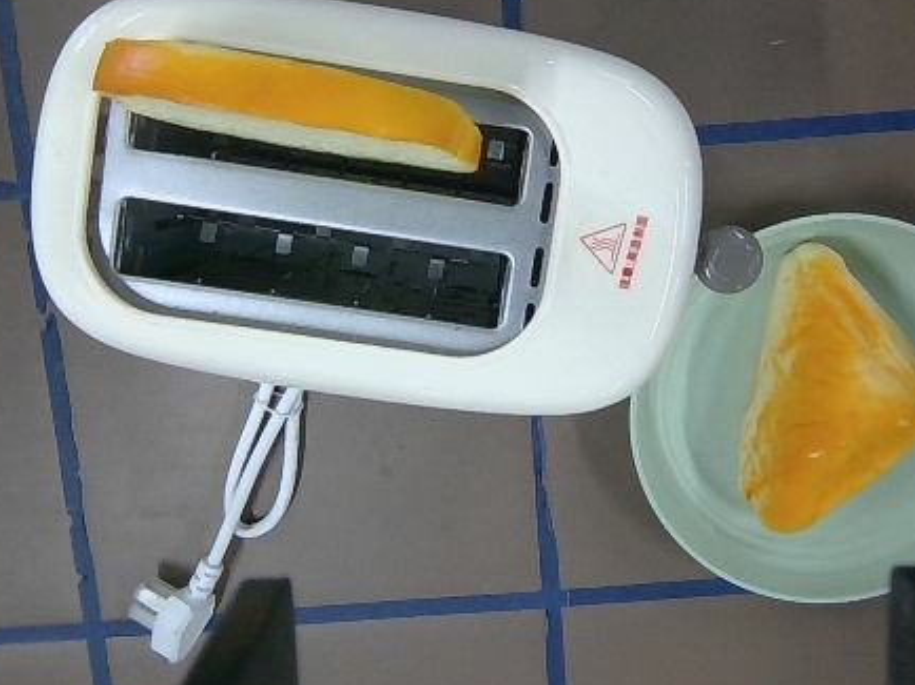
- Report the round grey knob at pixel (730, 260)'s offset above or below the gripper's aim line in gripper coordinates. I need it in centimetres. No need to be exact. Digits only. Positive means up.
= 3
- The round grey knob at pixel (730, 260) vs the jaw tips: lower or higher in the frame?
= Higher
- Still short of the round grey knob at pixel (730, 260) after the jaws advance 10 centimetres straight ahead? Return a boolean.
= True
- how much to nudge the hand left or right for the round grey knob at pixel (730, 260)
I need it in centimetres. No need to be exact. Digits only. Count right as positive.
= 6
